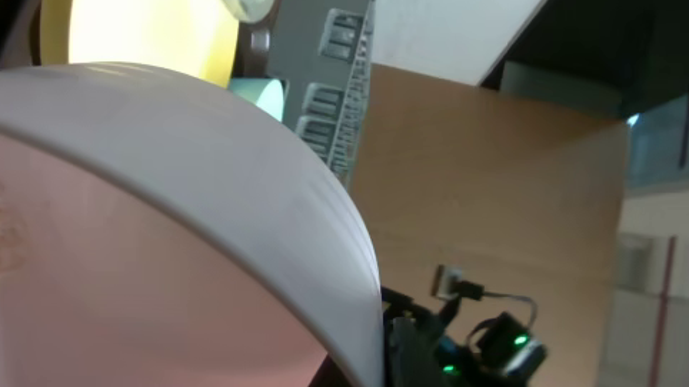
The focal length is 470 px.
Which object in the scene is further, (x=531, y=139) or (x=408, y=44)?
(x=531, y=139)

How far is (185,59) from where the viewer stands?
33.1cm

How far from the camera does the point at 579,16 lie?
1017 mm

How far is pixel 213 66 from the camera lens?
35.4 cm

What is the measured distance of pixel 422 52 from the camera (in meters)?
1.038

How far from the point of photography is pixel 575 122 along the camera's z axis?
45.71 inches

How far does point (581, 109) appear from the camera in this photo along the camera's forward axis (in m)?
1.281

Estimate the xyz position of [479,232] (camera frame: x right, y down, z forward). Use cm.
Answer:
(33.5, 9.5, 113.4)

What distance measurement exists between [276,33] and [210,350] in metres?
0.460

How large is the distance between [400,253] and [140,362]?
102.3 centimetres

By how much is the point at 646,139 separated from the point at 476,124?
85.72 inches

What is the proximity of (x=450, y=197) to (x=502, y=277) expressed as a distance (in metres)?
0.232

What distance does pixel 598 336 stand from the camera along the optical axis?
3.624ft

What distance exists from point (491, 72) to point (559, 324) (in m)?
0.638

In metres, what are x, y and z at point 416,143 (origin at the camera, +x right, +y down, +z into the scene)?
(0.183, -0.127, 1.159)

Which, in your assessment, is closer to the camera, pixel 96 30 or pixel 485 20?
pixel 96 30

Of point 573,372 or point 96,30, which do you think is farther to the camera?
point 573,372

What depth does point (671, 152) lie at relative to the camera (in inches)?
100.99

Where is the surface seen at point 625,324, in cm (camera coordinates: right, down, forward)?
(176.2, 82.5, 281.4)

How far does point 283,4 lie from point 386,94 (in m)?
0.660

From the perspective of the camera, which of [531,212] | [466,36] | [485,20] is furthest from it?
[531,212]

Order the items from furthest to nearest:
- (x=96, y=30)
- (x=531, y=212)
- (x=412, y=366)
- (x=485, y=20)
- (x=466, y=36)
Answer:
(x=531, y=212)
(x=466, y=36)
(x=485, y=20)
(x=96, y=30)
(x=412, y=366)

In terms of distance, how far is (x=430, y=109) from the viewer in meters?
1.167
